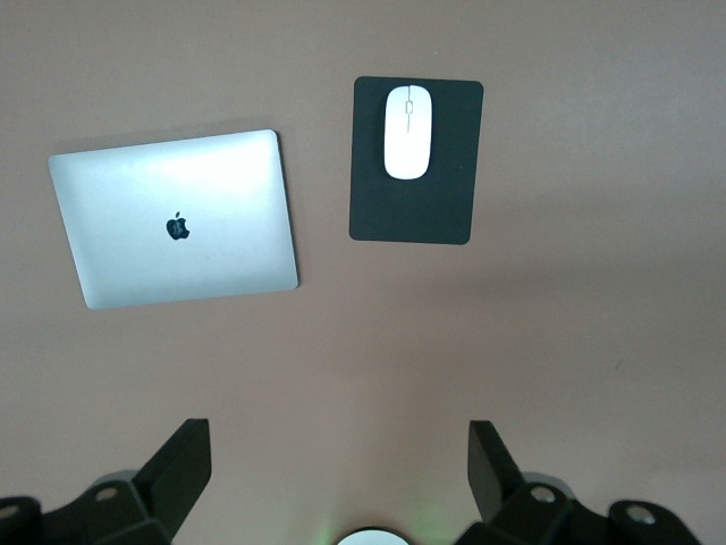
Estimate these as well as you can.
In a largest-first ranking, would it be wrong to place the mouse behind the silver laptop?
Answer: no
Which side of the mouse, left or right in the image, would need padding to protect it from a sideways knock against the silver laptop?
Answer: left
If the silver laptop were dragged vertically to the bottom of the photo, would the bottom-left quarter contain it?
Answer: yes
For a close-range photo scan at the same distance, which of the silver laptop or the mouse would take fewer shots to cover completely?
Answer: the mouse
